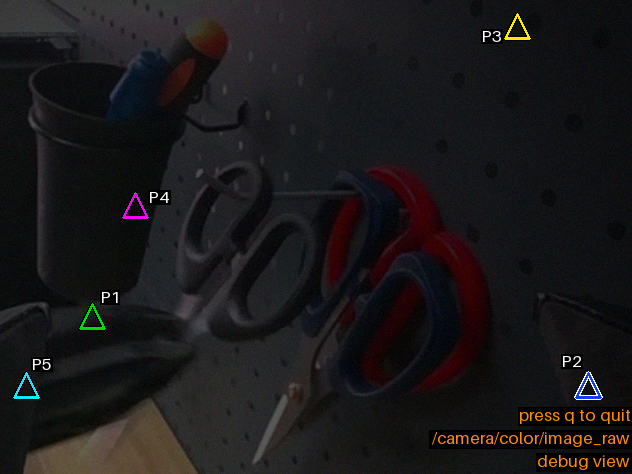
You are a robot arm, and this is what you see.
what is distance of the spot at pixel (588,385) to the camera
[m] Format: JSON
{"result_m": 0.099}
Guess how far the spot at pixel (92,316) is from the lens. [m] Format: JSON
{"result_m": 0.218}
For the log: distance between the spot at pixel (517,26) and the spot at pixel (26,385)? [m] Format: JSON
{"result_m": 0.217}
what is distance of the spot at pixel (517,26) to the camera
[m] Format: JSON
{"result_m": 0.256}
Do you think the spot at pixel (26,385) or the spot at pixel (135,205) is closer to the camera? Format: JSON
{"result": "spot at pixel (26,385)"}
